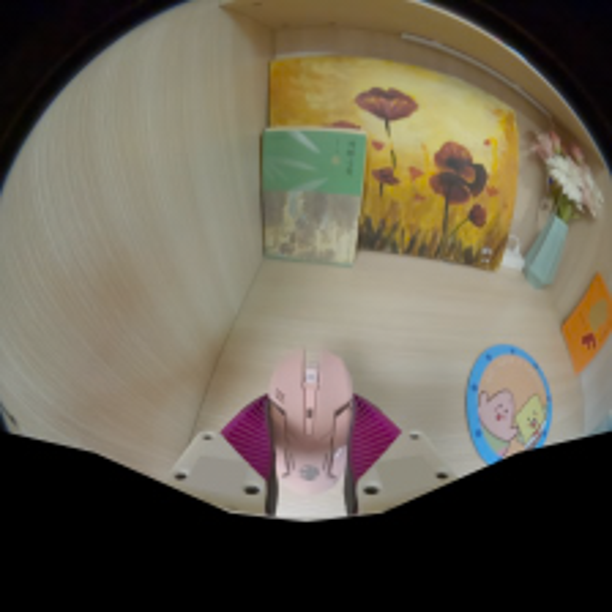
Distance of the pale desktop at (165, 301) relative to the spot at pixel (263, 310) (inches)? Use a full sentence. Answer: distance from the spot at pixel (263, 310) to the pale desktop at (165, 301) is roughly 7.2 in
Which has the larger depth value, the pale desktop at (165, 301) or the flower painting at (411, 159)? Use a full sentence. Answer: From the camera's viewpoint, the farther of the pale desktop at (165, 301) and the flower painting at (411, 159) is the flower painting.
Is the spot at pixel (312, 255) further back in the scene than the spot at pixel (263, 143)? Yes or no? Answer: Yes
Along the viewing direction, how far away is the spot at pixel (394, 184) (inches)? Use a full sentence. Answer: The distance from the camera to the spot at pixel (394, 184) is 14.2 in.
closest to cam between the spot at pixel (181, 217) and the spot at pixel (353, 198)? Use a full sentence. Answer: Comparing the spot at pixel (181, 217) and the spot at pixel (353, 198), the smaller distance from the camera belongs to the spot at pixel (181, 217).
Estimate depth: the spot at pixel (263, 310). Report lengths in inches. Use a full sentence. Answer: The distance between the lens and the spot at pixel (263, 310) is 14.2 in.
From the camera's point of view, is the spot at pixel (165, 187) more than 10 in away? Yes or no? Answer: No
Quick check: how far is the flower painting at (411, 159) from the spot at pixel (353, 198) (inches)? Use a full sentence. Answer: The distance of the flower painting at (411, 159) from the spot at pixel (353, 198) is about 5.2 in.
